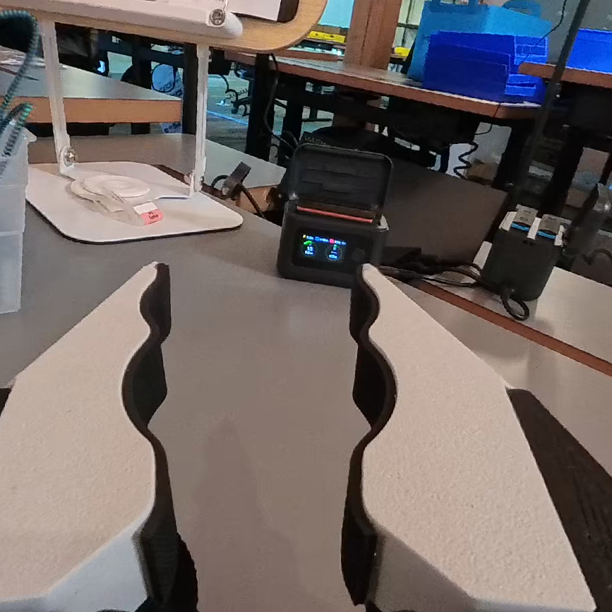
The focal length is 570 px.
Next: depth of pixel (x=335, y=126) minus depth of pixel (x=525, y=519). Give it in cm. 264.4 cm
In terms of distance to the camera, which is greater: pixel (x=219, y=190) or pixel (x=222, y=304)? Pixel (x=219, y=190)
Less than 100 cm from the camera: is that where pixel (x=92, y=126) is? Yep
